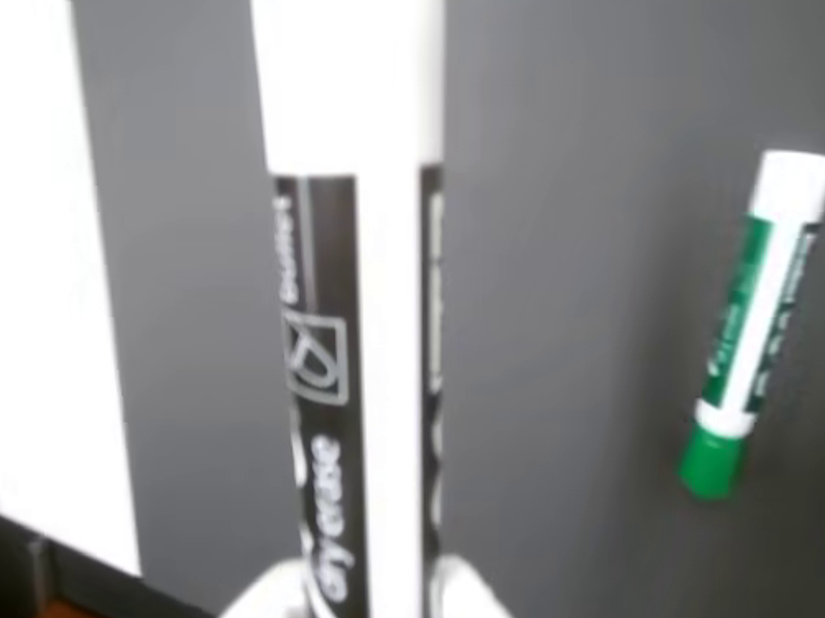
Query: how far between the green-capped marker at (755, 321) and the grey mat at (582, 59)
[A] 3.8 in [B] 2.6 in
Result: [A]
Query: Estimate the physical length of the green-capped marker from the picture.
[A] 2.3 in [B] 4.3 in
Result: [B]
